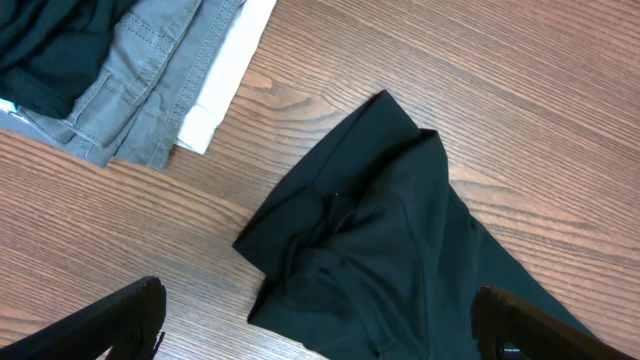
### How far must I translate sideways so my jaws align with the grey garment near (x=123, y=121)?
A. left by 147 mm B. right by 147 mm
A

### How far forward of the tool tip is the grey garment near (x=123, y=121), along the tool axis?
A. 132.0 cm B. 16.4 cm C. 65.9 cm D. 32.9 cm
B

